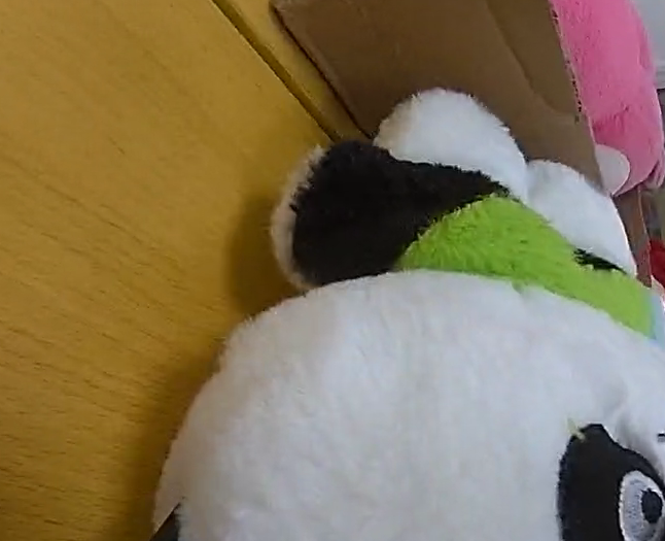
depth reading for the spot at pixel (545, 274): 13.8 cm
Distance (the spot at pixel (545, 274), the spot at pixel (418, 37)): 8.5 cm
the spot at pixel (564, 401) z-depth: 10.3 cm
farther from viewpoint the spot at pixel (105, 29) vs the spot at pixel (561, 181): the spot at pixel (561, 181)
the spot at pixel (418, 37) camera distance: 17.9 cm
